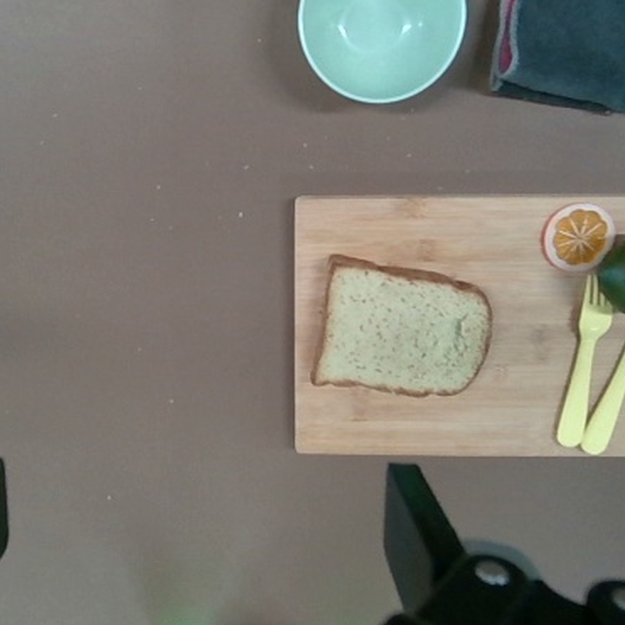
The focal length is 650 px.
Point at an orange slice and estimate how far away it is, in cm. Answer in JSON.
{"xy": [580, 231], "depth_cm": 52.9}
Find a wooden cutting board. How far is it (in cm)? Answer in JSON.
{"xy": [482, 240], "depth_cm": 54.1}
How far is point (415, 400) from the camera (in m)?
0.582
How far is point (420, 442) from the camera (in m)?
0.590
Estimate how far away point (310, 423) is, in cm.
59.2
